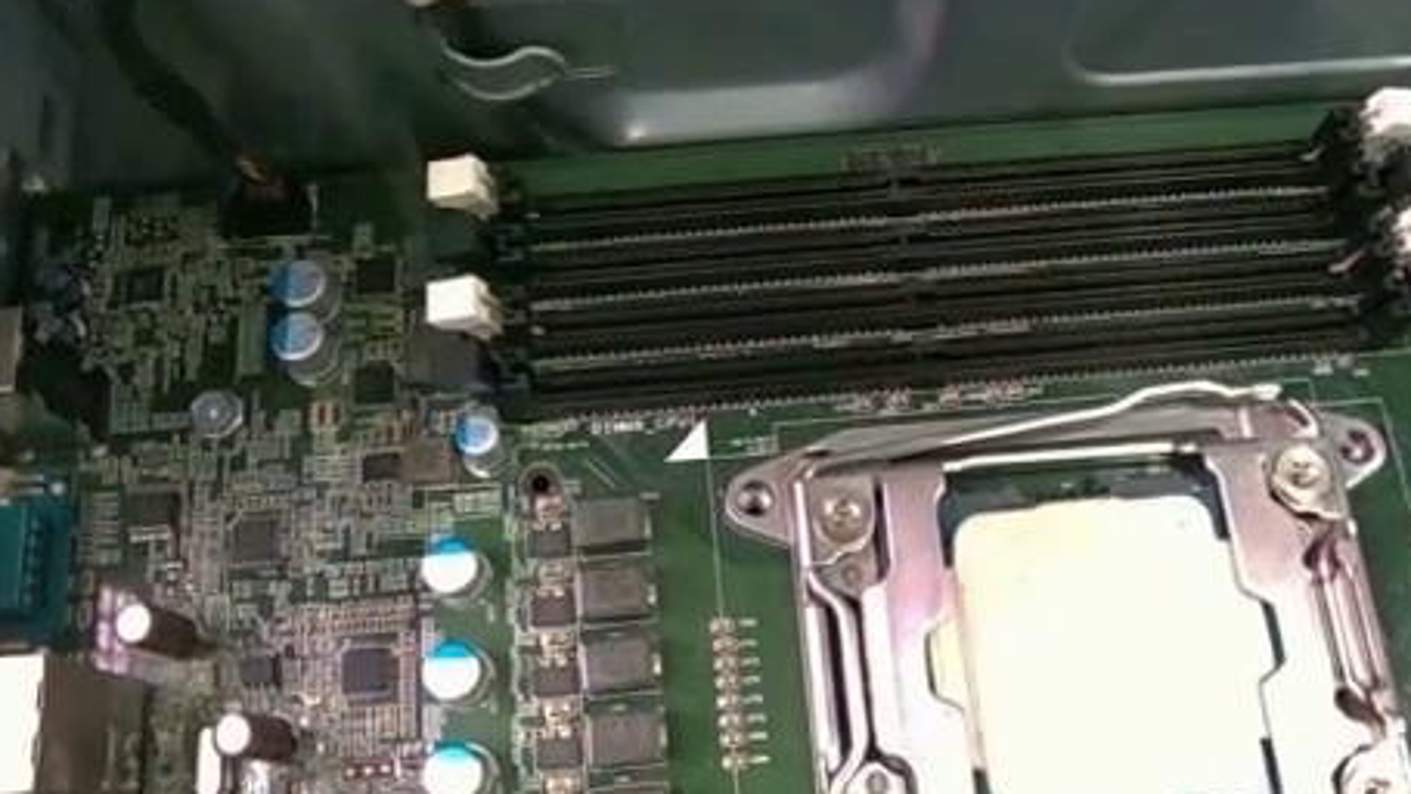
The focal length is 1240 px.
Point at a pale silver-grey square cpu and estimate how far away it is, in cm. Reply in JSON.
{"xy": [1111, 665], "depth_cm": 17.2}
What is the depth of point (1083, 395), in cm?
19.2
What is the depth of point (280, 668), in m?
0.178
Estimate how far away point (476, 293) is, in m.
0.178
